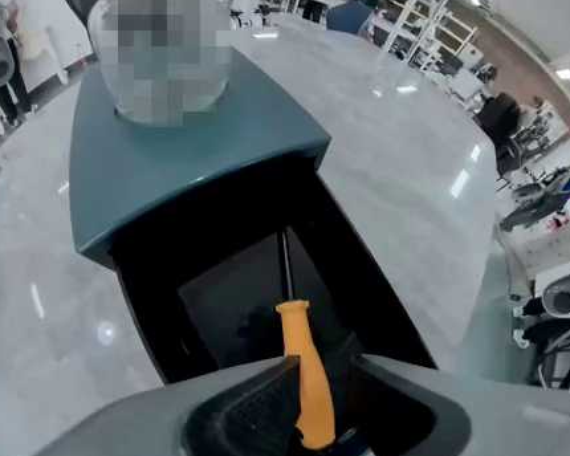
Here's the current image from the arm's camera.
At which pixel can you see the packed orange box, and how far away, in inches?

Packed orange box not found

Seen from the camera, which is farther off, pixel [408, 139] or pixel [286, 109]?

Pixel [408, 139]

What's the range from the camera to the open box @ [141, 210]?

3.7in

